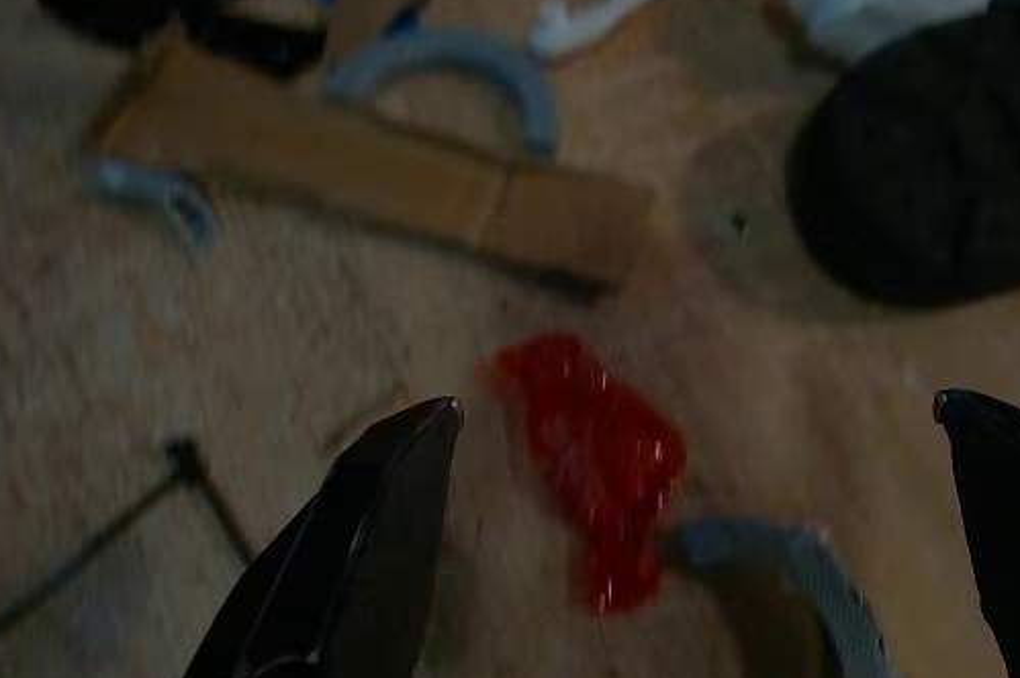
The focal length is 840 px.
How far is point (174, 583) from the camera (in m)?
0.18
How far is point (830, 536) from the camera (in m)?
0.20
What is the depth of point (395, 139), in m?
0.23
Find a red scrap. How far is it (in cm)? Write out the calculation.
Location: (589, 454)
Edge pixels: (557, 333), (658, 585)
Apparent span = √((658 - 557)² + (585 - 333)²) = 271 px
Physical span ≈ 6.4 cm
Depth = focal length · physical span / apparent span = 840 · 6.4 / 271 = 19.8 cm
